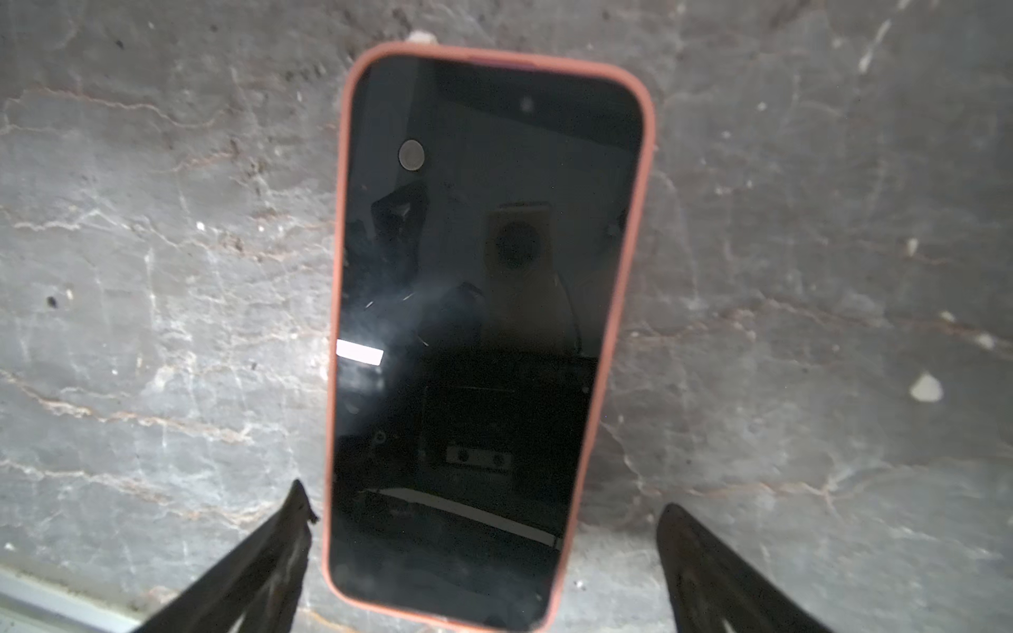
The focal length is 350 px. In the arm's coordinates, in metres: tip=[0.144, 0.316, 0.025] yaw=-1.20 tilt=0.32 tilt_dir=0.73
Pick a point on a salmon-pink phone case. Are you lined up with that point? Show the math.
Salmon-pink phone case: at (472, 56)
Spot straight below the gripper: (486, 482)
Offset right in the picture ≈ -0.004 m
Offset up in the picture ≈ 0.112 m
Picture right, in the arm's axes = (cos(yaw), sin(yaw)) = (cos(-1.20), sin(-1.20)) = (0.362, -0.932)
Picture up, in the arm's axes = (-sin(yaw), cos(yaw)) = (0.932, 0.362)
Move = offset right · picture right + offset up · picture up = -0.004 · (0.362, -0.932) + 0.112 · (0.932, 0.362) = (0.103, 0.044) m
Target = tip + move = (0.144, 0.316) + (0.103, 0.044) = (0.247, 0.360) m
Length of the move = √(0.103² + 0.044²) = 0.112 m
Lined up (within 0.02 m)? 0.112 ≥ 0.02, so no
